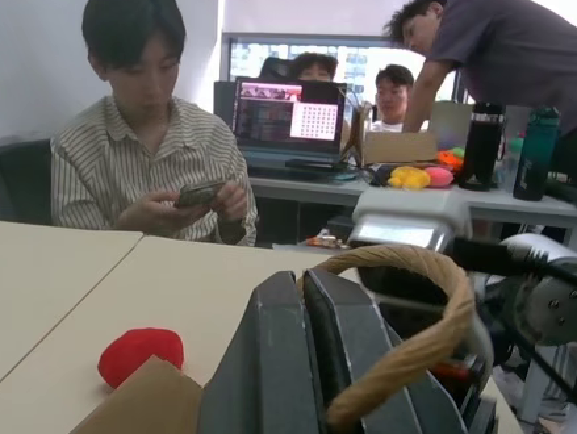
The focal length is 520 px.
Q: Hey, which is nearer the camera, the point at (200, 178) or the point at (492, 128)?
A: the point at (200, 178)
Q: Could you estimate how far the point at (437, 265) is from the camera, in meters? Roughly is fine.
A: 0.09 meters
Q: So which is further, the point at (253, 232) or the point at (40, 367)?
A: the point at (253, 232)
